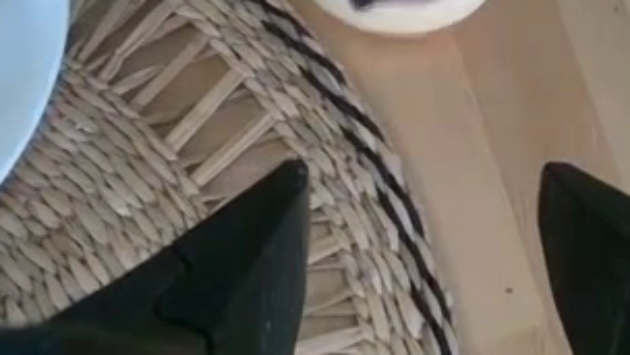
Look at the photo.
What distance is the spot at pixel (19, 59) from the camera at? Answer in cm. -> 20.4 cm
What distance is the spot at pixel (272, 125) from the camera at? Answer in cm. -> 22.7 cm
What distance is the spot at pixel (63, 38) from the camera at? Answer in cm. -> 19.6 cm
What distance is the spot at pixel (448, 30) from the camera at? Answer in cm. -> 25.1 cm
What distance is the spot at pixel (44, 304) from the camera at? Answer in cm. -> 20.2 cm
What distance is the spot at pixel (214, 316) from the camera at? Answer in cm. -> 6.7 cm
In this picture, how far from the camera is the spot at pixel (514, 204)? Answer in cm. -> 23.8 cm
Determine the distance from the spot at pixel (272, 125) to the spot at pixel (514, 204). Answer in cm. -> 9.0 cm
